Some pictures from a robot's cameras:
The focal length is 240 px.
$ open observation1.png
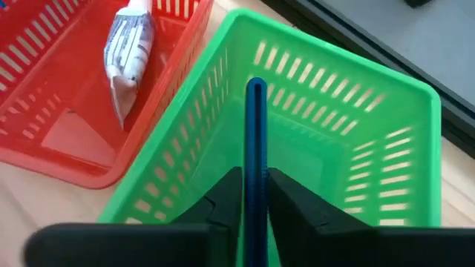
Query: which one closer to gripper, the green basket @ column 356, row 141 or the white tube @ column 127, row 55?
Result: The green basket
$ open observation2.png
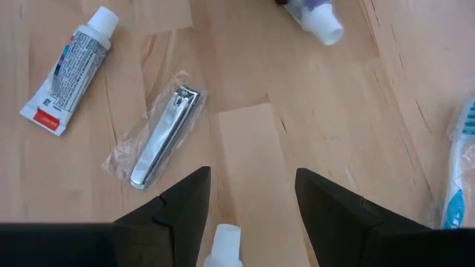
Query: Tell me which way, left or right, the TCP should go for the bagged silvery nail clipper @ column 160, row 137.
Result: Left
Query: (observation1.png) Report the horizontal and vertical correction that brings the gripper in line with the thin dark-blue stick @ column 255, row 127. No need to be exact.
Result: 0 cm to the left; 2 cm up
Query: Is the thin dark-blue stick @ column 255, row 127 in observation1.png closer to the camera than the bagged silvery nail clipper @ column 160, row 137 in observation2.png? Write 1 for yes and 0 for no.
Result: 1
